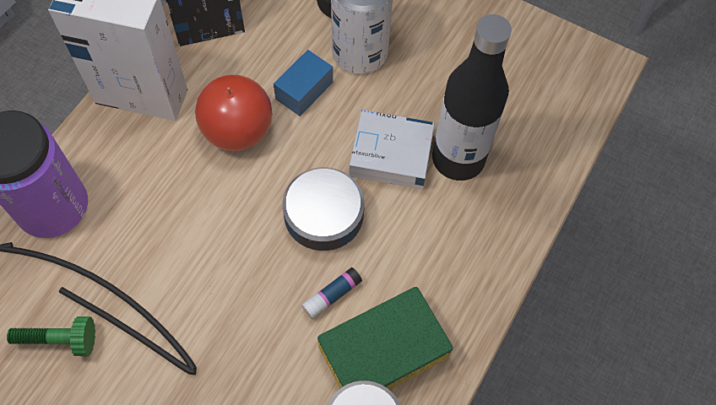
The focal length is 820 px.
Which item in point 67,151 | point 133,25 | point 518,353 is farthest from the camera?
point 518,353

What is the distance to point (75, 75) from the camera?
2.001 meters

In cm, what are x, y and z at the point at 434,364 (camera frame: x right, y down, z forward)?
(7.5, 15.8, 80.3)

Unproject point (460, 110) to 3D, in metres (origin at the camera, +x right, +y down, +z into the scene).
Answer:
(0.097, -0.088, 0.780)

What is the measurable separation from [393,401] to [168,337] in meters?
0.259

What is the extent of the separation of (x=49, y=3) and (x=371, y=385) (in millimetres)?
1748

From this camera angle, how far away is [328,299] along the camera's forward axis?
822mm

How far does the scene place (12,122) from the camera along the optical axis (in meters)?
0.762

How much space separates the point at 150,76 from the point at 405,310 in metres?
0.355

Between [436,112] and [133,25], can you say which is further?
[436,112]

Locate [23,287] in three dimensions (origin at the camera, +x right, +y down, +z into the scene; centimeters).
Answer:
(-34.2, 8.7, 83.9)

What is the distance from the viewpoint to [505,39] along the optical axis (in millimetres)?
701

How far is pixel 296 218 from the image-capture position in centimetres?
84.0

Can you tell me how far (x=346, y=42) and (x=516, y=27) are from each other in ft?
0.734

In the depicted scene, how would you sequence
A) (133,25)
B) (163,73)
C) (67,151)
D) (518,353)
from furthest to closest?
(518,353), (67,151), (163,73), (133,25)

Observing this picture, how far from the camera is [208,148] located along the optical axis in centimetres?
91.2

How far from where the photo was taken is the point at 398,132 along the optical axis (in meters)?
0.894

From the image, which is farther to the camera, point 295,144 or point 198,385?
point 295,144

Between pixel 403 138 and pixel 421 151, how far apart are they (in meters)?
0.025

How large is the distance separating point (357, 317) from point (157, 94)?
1.062 ft

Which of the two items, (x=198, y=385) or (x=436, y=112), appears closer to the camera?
(x=198, y=385)

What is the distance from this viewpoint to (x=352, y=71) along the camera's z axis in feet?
3.119

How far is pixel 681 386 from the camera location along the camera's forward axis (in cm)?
170.4
